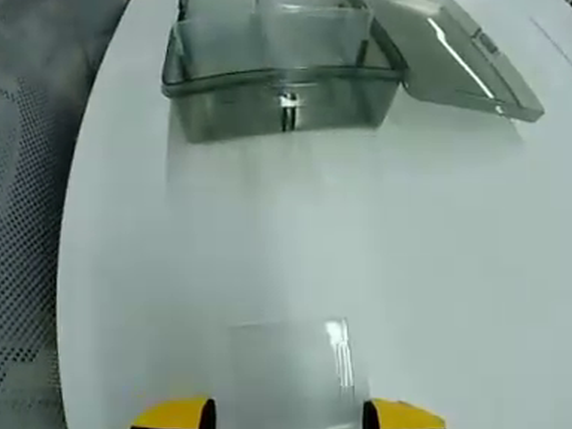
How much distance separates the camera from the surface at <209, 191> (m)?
0.154 meters
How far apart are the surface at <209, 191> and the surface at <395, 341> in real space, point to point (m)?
0.114 meters
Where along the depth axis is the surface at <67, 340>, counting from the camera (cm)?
12.0 centimeters
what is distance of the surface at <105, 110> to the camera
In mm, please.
183 millimeters
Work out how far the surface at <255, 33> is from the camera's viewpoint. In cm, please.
15.5 centimeters
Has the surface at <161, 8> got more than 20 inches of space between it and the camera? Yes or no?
No
